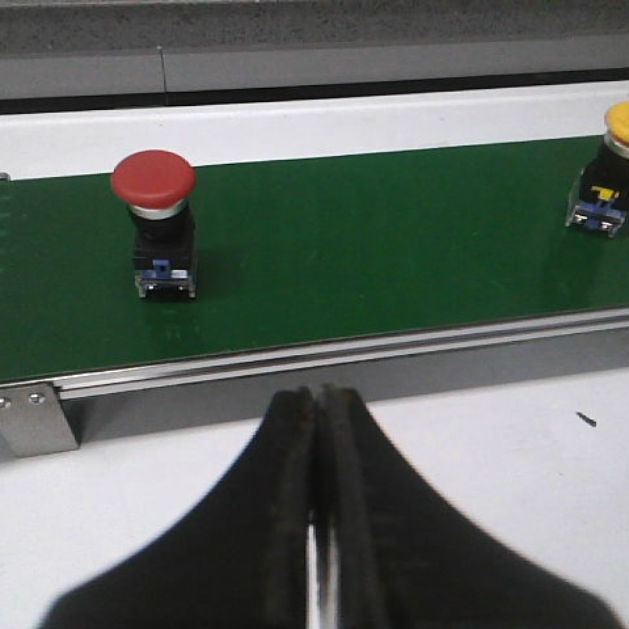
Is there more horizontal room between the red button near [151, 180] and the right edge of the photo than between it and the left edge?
yes

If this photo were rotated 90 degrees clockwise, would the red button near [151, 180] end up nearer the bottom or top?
top

